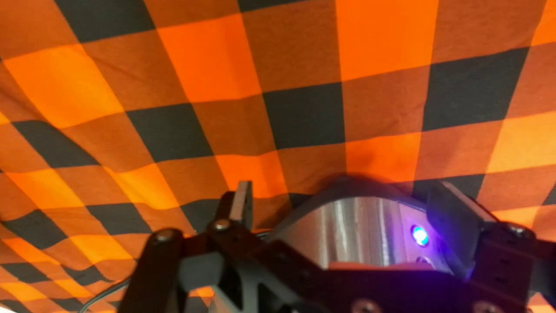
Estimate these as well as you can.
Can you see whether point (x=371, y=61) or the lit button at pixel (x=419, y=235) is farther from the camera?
lit button at pixel (x=419, y=235)
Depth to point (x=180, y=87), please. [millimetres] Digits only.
164
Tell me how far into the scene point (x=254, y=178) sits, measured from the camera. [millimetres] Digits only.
205
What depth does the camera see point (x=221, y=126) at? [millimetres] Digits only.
179
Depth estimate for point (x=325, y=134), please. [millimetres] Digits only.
177
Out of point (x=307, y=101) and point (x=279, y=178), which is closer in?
point (x=307, y=101)
